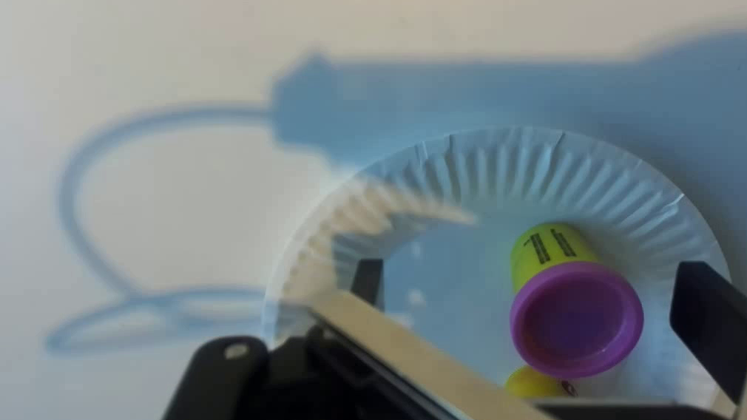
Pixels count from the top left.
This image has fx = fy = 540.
Kindly provide the distance between the purple lid at (576,319) and the white paper plate at (507,163).
roughly 6.9 centimetres
Let's figure out how wide the purple lid is.
About 5.0 centimetres, judging by the image.
Please report the distance between the lens and the purple lid.
About 21.2 centimetres.
